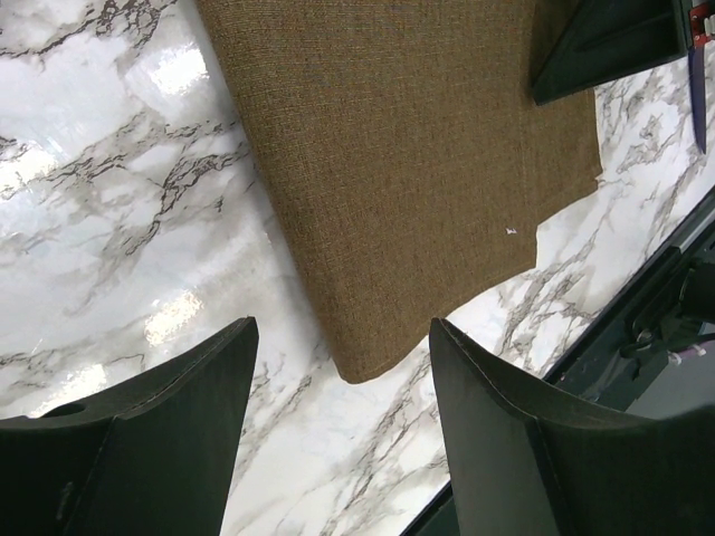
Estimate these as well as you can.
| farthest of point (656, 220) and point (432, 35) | point (656, 220) |
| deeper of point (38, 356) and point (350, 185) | point (350, 185) |
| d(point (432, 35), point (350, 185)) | 0.102 metres |
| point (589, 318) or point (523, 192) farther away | point (589, 318) |
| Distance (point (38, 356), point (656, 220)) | 0.502 metres |
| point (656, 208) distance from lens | 0.422 metres |
